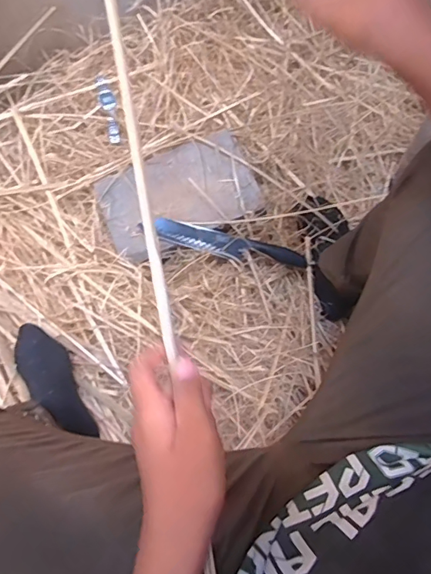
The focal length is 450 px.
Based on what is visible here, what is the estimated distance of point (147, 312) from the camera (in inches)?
30.41

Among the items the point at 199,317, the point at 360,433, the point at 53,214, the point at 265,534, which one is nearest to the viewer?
the point at 265,534

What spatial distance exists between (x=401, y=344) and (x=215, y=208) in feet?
1.46

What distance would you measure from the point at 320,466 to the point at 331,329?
16.69 inches

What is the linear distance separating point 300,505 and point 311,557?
0.05 meters

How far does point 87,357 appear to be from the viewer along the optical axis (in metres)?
0.81

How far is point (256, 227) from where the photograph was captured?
0.81 m

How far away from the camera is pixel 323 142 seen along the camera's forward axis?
93.1cm

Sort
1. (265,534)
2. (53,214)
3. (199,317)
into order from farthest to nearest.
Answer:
(53,214), (199,317), (265,534)

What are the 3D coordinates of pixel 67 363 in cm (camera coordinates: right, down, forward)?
(-25.9, 13.4, 79.3)

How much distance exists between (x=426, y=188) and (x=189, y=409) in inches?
12.53

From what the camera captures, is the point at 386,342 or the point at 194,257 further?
the point at 194,257

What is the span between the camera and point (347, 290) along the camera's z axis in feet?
2.34

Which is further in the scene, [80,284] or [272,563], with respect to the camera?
[80,284]

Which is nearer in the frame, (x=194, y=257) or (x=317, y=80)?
(x=194, y=257)

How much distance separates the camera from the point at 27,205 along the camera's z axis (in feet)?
2.94

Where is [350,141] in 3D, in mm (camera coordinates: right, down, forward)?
(273, -294, 918)

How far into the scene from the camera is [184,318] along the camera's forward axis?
30.97 inches

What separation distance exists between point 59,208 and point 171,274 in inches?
10.67

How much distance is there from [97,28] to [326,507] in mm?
979

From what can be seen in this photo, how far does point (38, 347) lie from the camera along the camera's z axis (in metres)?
0.76

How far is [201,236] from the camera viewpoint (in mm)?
804

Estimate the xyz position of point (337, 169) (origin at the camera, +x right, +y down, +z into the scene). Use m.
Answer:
(0.247, -0.237, 0.920)
